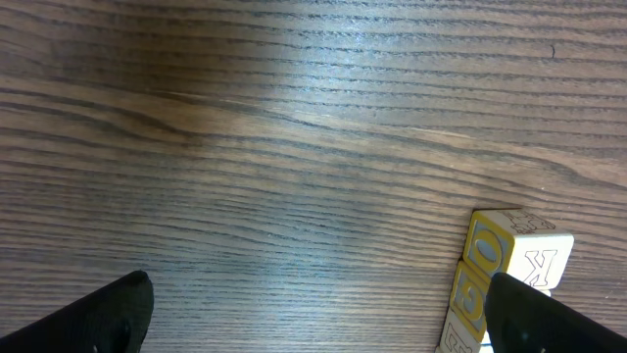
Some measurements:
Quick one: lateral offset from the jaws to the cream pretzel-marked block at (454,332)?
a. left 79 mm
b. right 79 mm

b. right 79 mm

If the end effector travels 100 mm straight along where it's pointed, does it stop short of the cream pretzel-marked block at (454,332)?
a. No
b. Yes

a. No

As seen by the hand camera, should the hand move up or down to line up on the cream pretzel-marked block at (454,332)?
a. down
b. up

a. down

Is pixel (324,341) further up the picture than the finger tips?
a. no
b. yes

a. no

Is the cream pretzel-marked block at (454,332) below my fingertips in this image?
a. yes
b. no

a. yes

